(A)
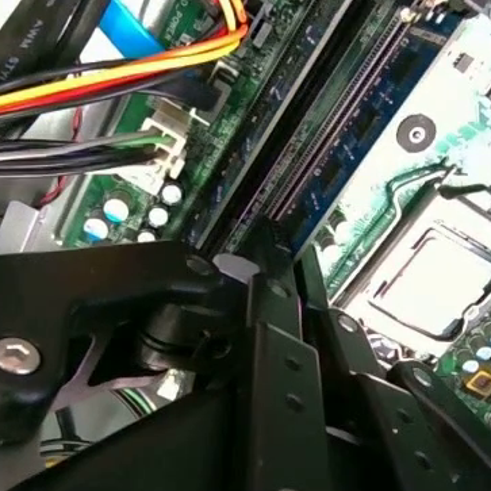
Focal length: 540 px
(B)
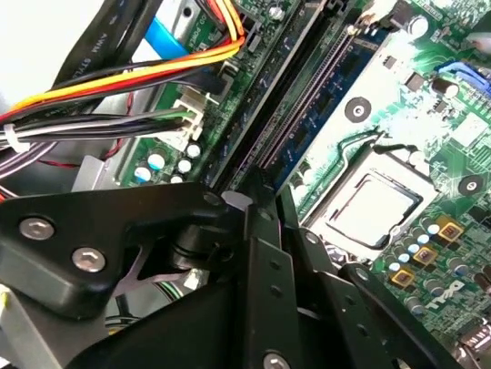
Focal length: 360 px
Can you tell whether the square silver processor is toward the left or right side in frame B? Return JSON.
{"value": "right"}
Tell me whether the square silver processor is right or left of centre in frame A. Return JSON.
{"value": "right"}
